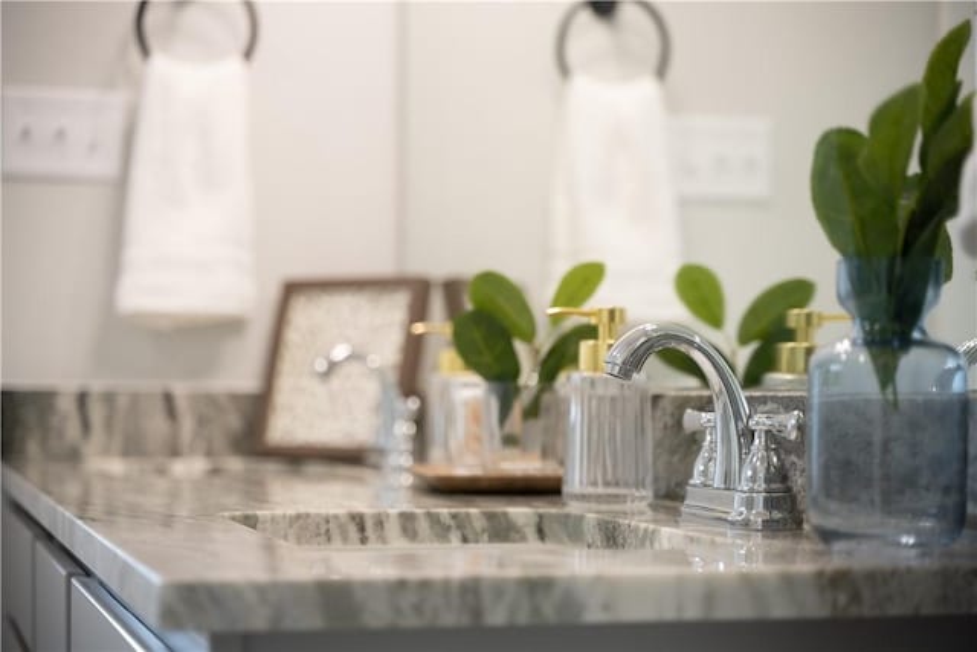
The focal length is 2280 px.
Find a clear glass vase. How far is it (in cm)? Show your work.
Position in the image: (887, 414)
Edges: (887, 258), (887, 542)
Apparent size = 542 − 258 = 284 px
Actual size ≈ 21.2 cm
Distance = focal length × actual size ÷ apparent size = 2280 × 21.2 ÷ 284 = 170.2 cm
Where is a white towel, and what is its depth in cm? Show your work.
Position in the image: (190, 197)
Edges: (177, 326), (196, 63)
Apparent size = √((196 − 177)² + (326 − 63)²) = 264 px
Actual size ≈ 32.2 cm
Distance = focal length × actual size ÷ apparent size = 2280 × 32.2 ÷ 264 = 278.1 cm
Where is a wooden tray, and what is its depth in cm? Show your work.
Position in the image: (490, 480)
Edges: (414, 475), (562, 481)
Apparent size = √((562 − 414)² + (481 − 475)²) = 148 px
Actual size ≈ 14.8 cm
Distance = focal length × actual size ÷ apparent size = 2280 × 14.8 ÷ 148 = 228.0 cm
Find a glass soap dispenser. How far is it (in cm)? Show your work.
Position in the image: (603, 425)
Edges: (593, 309), (612, 509)
Apparent size = √((612 − 593)² + (509 − 309)²) = 201 px
Actual size ≈ 18.5 cm
Distance = focal length × actual size ÷ apparent size = 2280 × 18.5 ÷ 201 = 209.9 cm
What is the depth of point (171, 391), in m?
2.817
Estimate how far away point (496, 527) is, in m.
2.111
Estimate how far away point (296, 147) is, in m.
2.917
